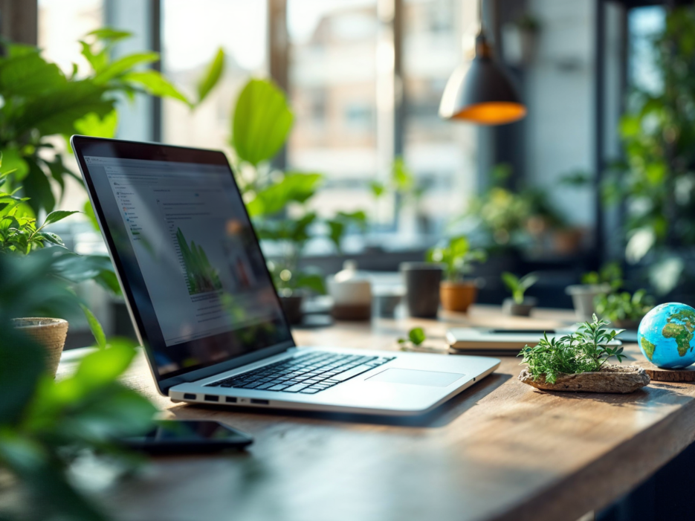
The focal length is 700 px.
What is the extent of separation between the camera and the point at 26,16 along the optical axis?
7.46 ft

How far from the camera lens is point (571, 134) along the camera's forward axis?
5.11 m

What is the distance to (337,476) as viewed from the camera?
55 centimetres

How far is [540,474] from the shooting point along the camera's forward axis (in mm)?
533

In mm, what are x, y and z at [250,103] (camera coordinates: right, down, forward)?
(-273, -444, 1970)

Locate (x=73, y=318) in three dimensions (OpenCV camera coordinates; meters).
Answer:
(-0.22, 0.05, 0.55)

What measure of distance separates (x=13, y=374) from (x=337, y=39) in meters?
3.84

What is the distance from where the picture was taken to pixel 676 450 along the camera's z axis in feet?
2.32

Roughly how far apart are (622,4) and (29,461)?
4781mm

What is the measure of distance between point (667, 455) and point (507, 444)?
0.19 meters

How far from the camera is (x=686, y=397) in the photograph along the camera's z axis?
782 millimetres

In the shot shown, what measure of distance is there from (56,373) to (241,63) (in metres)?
2.66

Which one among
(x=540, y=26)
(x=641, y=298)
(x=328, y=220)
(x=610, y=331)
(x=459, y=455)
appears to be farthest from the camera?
(x=540, y=26)

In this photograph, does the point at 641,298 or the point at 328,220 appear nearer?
the point at 641,298

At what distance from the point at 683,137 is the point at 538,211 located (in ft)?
4.32

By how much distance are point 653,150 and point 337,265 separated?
1849 mm

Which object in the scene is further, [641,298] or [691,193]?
[691,193]

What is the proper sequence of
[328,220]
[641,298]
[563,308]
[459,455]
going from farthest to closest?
1. [563,308]
2. [328,220]
3. [641,298]
4. [459,455]

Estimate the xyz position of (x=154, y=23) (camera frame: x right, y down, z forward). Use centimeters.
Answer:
(-77, -95, 279)

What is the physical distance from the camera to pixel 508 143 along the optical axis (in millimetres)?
5259

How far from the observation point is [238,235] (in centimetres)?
108

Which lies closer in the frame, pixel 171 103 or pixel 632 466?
pixel 632 466

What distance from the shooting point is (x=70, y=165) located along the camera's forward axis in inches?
109
